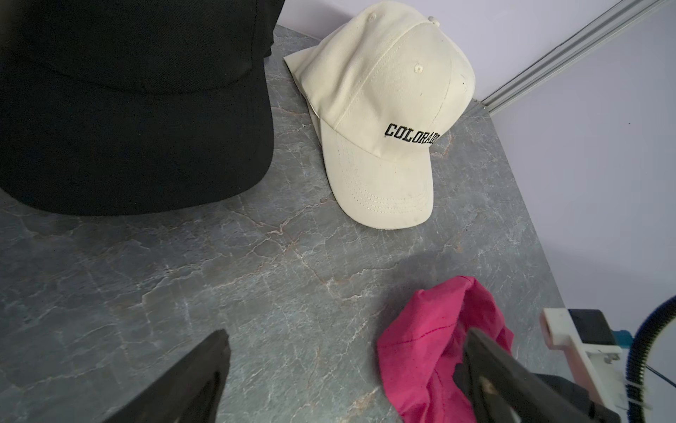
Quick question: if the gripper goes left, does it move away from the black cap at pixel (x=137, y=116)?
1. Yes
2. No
2
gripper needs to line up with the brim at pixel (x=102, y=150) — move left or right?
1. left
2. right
1
